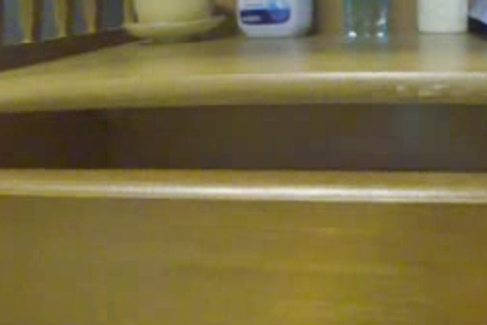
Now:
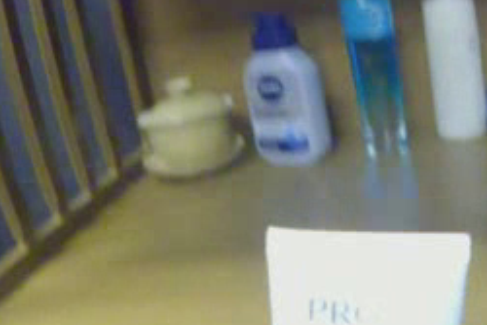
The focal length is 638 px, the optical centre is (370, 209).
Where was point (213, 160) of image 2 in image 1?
[192, 22]
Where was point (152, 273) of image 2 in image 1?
[113, 69]
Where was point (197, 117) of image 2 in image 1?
out of view
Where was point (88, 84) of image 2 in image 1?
out of view
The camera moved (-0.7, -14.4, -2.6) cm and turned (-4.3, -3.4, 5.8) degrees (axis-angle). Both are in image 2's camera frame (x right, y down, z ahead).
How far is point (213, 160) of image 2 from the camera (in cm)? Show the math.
In image 1: (192, 22)
Lens distortion: too large to triangulate
Depth ~ 50.3 cm
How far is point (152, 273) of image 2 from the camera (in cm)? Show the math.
In image 1: (113, 69)
Lens distortion: too large to triangulate
Depth ~ 35.7 cm
